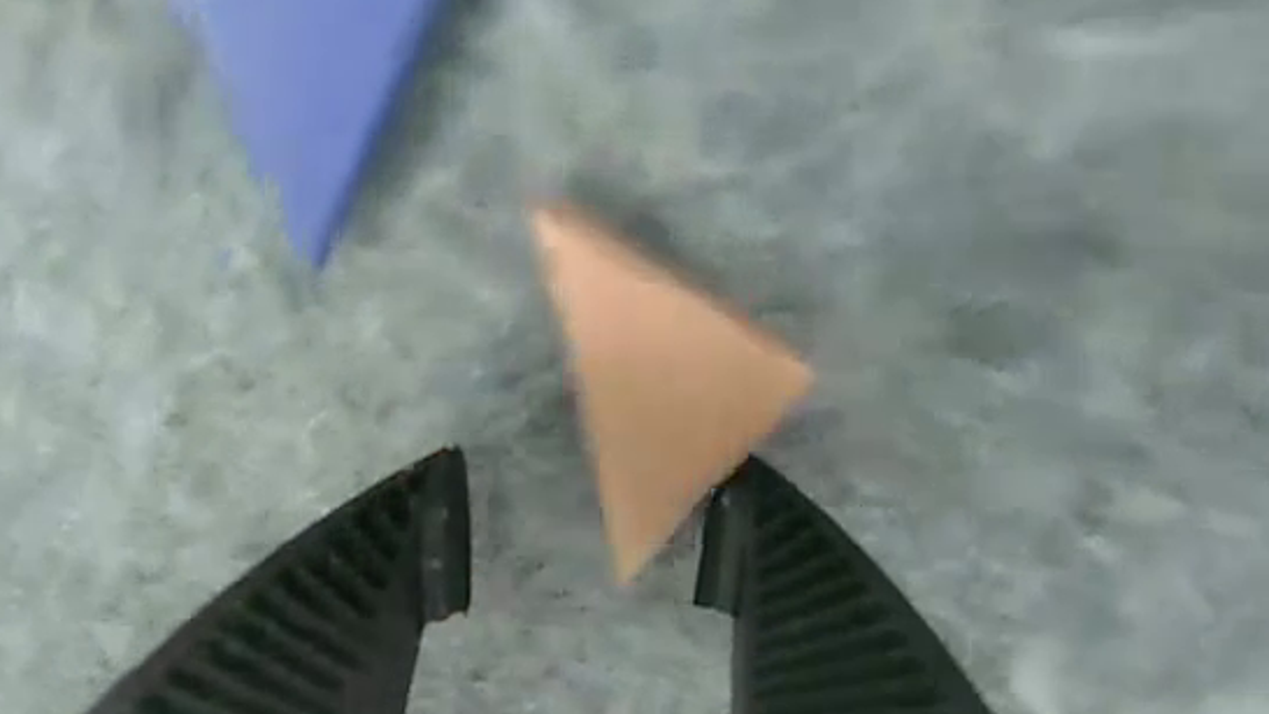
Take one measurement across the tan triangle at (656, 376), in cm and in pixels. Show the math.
Physical span ~ 2.3 cm
Edge pixels: (580, 394), (784, 346)
Apparent span = sqrt((784 - 580)**2 + (394 - 346)**2) = 210 px
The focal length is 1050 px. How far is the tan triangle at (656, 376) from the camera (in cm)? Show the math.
Distance = focal length * physical span / apparent span = 1050 * 2.3 / 210 = 11.5 cm
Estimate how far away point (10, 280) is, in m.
0.116
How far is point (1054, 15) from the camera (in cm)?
10.6
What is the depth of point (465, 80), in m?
0.108
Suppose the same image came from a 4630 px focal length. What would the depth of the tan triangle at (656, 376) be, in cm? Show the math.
Distance = focal length * physical span / apparent span = 4630 * 2.3 / 210 = 50.7 cm
